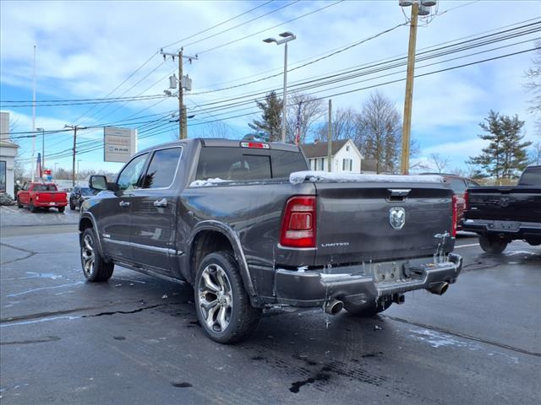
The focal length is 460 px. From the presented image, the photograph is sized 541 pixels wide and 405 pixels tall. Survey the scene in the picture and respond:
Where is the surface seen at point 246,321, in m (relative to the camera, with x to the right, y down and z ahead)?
(-0.21, 1.04, 4.02)

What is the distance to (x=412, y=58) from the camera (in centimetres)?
1559

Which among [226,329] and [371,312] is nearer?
[226,329]

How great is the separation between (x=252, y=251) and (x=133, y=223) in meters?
2.39

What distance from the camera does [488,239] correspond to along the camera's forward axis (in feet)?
34.6

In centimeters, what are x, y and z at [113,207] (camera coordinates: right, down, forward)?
(-210, 6, 622)

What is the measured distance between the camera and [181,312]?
17.6 ft

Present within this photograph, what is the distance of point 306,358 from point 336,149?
55673mm

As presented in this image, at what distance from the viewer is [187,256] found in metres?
4.66

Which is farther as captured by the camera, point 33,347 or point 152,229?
point 152,229

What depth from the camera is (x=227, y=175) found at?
5.14m

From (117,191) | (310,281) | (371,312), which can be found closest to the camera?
(310,281)

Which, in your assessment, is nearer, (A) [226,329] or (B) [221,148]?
(A) [226,329]

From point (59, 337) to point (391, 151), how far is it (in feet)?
196

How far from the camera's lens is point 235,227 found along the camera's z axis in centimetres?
401

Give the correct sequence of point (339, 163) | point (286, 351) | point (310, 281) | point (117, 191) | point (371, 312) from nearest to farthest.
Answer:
1. point (310, 281)
2. point (286, 351)
3. point (371, 312)
4. point (117, 191)
5. point (339, 163)

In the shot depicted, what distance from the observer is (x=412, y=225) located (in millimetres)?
4109

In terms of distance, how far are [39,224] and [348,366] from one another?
18.9m

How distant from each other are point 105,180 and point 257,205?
11.4 ft

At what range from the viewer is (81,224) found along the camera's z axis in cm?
729

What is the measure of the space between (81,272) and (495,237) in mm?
8684

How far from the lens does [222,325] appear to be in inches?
167

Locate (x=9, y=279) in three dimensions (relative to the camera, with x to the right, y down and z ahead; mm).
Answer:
(-4019, 1192, 7148)
